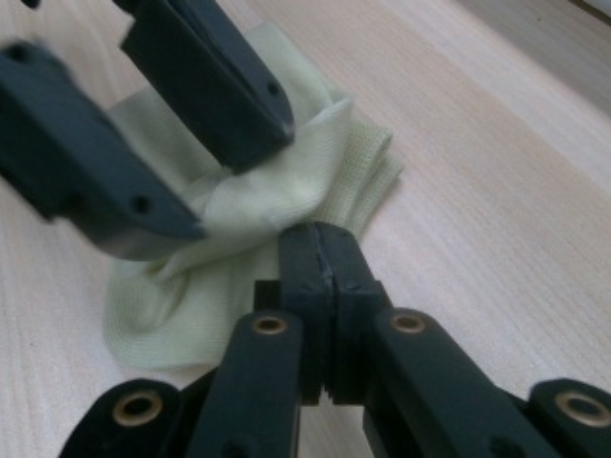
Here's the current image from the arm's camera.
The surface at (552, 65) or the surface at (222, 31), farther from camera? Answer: The surface at (552, 65) is farther.
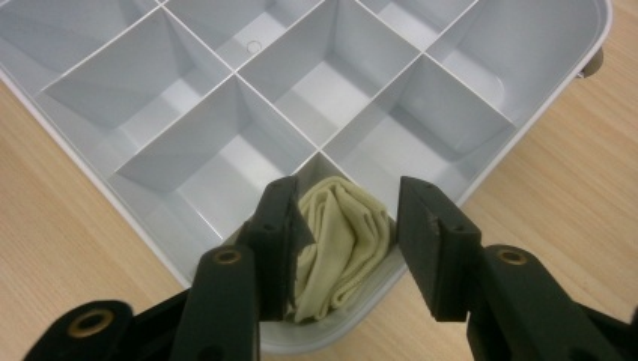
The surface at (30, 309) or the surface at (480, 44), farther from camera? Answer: The surface at (480, 44) is farther.
